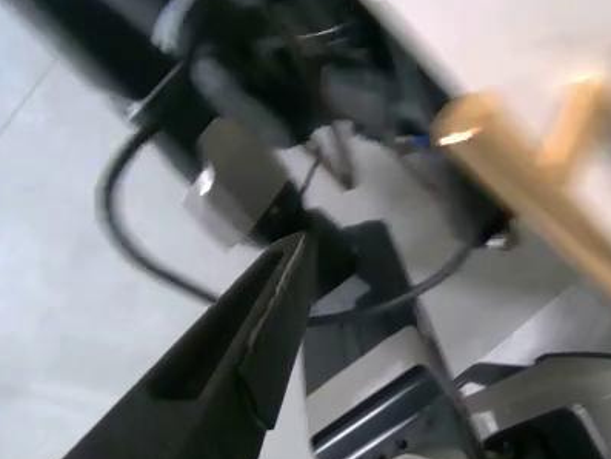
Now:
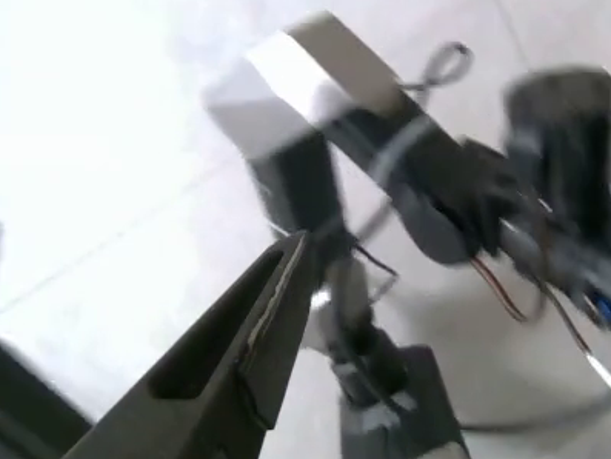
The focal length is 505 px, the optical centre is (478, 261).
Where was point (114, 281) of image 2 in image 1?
[11, 256]
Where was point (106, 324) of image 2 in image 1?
[27, 296]
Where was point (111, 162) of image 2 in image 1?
out of view
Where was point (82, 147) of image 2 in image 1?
out of view
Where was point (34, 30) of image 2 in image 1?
out of view
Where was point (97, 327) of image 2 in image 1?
[20, 300]
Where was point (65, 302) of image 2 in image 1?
out of view
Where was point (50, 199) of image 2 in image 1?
out of view
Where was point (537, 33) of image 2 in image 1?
out of view
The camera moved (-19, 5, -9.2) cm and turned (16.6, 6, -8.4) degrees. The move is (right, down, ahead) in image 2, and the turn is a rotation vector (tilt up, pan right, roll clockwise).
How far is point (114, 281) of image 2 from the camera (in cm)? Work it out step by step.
Same point in image 1: (11, 256)
Lens distortion: too large to triangulate
Depth ≈ 65.3 cm
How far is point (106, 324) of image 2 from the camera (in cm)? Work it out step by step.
Same point in image 1: (27, 296)
Lens distortion: too large to triangulate
Depth ≈ 67.2 cm
